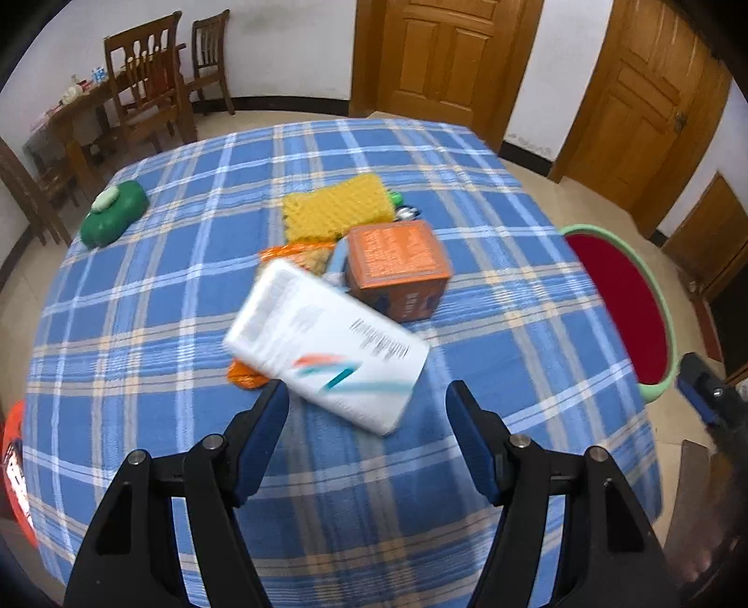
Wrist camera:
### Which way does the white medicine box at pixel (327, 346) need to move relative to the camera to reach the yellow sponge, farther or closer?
farther

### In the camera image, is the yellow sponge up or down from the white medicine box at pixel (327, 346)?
up

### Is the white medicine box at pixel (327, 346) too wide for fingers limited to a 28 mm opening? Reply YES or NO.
YES.

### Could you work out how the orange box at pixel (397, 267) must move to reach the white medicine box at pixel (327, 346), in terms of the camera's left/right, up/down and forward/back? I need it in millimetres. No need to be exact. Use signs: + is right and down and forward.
-33, 38, -15

